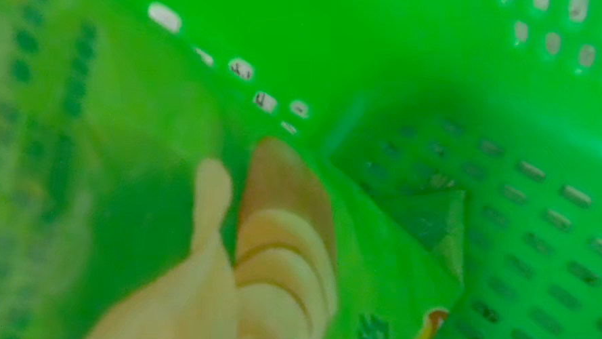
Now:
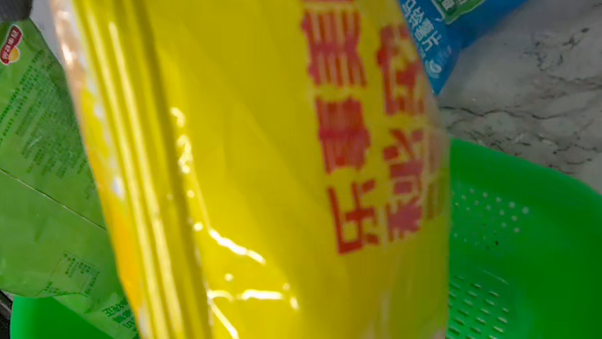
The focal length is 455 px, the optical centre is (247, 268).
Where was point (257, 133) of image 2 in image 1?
moved
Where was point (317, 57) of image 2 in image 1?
moved
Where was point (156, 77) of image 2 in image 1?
moved
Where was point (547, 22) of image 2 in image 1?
out of view
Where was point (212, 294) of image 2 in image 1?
moved
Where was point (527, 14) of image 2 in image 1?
out of view
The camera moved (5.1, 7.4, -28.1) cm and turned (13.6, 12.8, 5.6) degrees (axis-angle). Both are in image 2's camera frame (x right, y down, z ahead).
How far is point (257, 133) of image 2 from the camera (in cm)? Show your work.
Match in image 1: it moved, so can't triangulate
Estimated depth ≈ 6.1 cm
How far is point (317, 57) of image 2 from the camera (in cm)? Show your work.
Match in image 1: it moved, so can't triangulate
Estimated depth ≈ 6.4 cm
